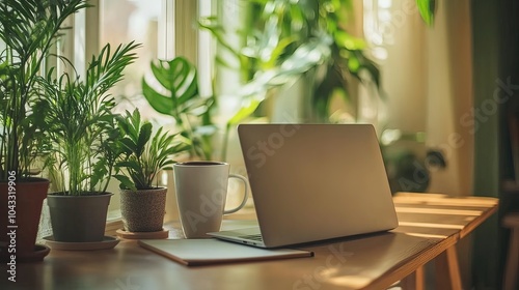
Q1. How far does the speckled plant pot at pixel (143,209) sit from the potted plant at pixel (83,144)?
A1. around 0.6 feet

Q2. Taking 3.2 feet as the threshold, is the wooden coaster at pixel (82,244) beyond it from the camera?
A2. yes

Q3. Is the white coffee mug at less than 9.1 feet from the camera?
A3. yes

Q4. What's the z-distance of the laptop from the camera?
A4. around 6.4 feet

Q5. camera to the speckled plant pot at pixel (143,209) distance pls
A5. around 6.6 feet

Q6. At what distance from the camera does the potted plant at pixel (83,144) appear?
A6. around 6.1 feet

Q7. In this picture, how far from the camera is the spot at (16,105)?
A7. around 5.8 feet

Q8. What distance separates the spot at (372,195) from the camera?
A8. around 6.7 feet

